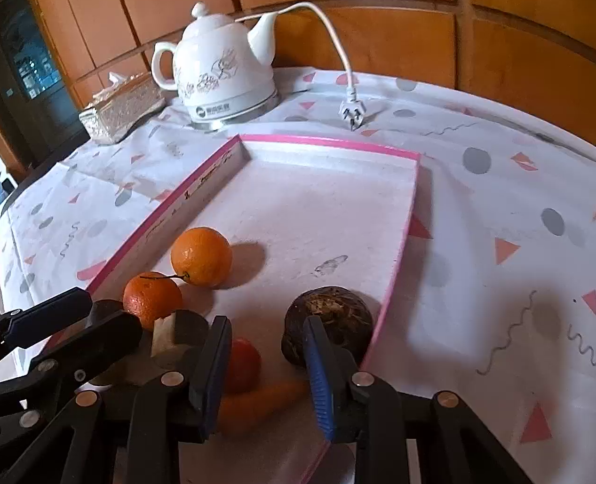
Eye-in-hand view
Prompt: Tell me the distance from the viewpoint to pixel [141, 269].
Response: 0.210 m

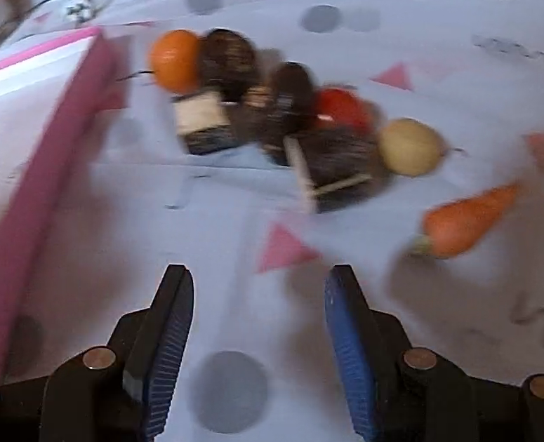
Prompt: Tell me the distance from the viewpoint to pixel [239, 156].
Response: 0.217 m

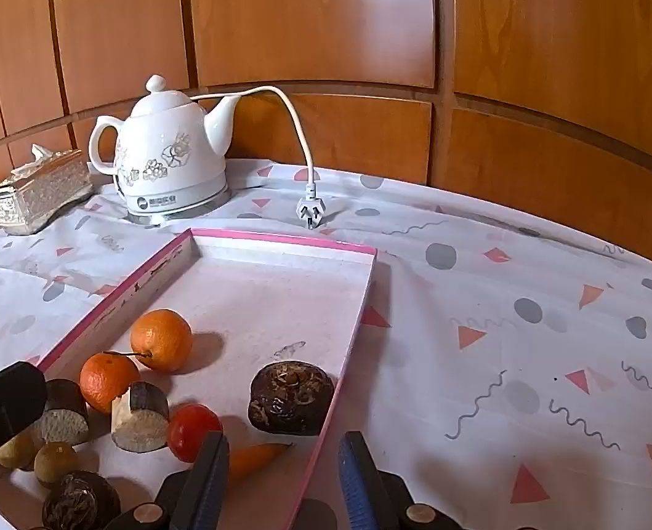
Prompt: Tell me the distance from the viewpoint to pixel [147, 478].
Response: 0.158 m

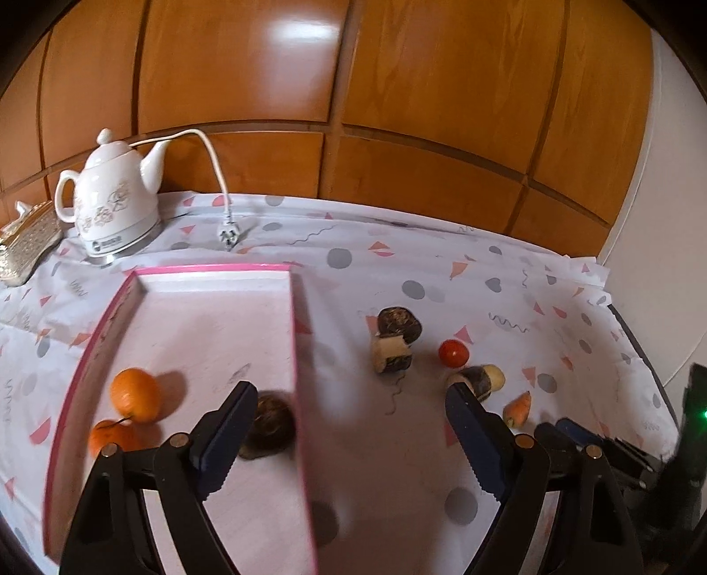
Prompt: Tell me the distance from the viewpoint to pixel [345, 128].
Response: 0.369 m

